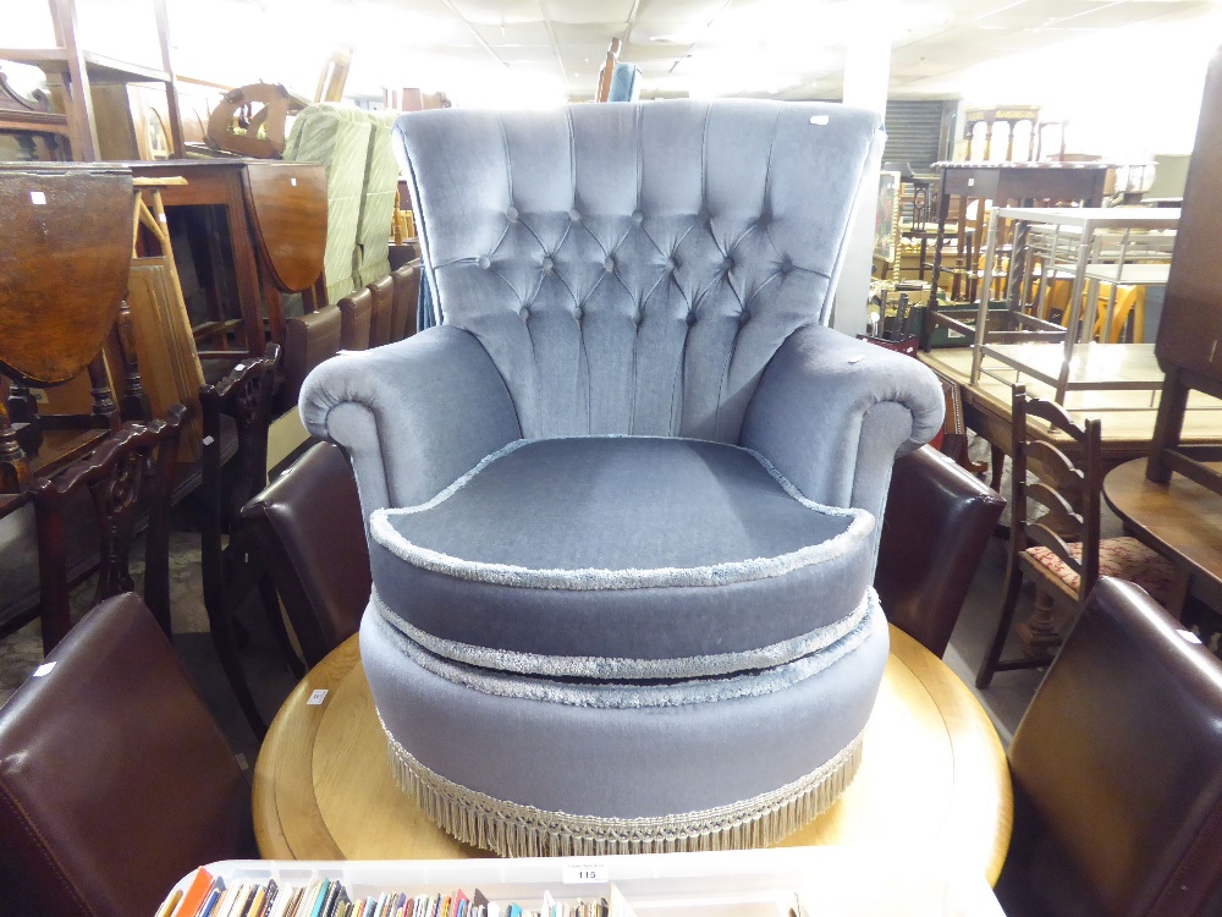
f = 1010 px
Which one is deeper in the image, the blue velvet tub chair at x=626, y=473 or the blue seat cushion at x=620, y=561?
The more distant is the blue velvet tub chair.
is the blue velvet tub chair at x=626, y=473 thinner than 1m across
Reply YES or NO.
YES
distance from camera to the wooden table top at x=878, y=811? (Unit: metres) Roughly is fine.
Estimated at 1.11m.
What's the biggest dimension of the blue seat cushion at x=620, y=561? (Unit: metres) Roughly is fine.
Somewhere around 0.52m.
